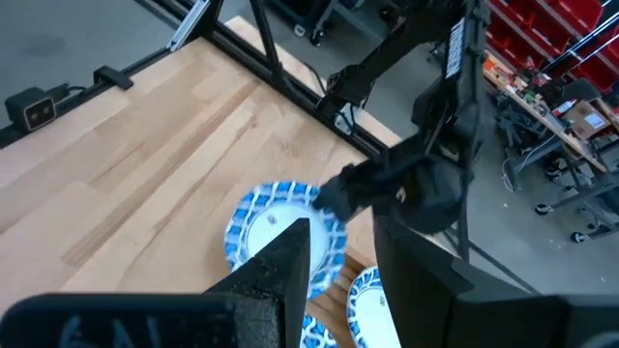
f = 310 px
Q1. the spot at pixel (92, 182) further than 0.2 m from cam
A1. yep

Q2. What's the distance from my viewpoint to the spot at pixel (266, 109)? I need it in m.
A2. about 0.736 m

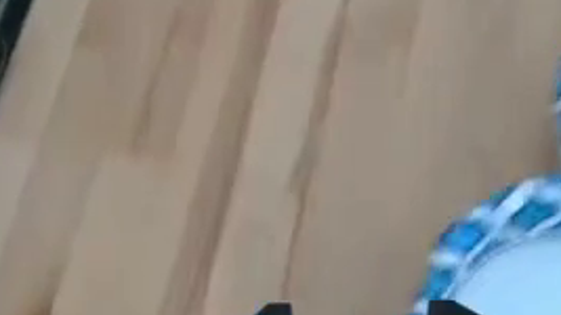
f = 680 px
Q3. the spot at pixel (295, 55) further than 0.2 m from cam
A3. yep

Q4. What's the distance from my viewpoint to the spot at pixel (194, 173)? I need it in m.
A4. about 0.444 m

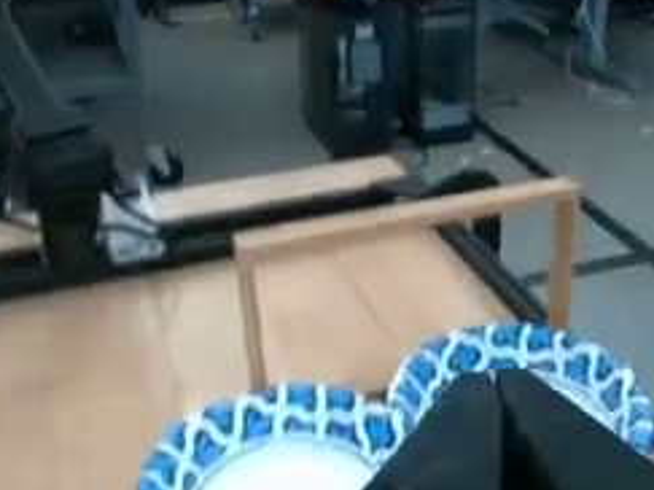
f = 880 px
Q5. the spot at pixel (146, 219) further than 1.7 m from cam
A5. nope

Q6. What's the distance from my viewpoint to the spot at pixel (644, 337)? I need it in m.
A6. about 2.141 m

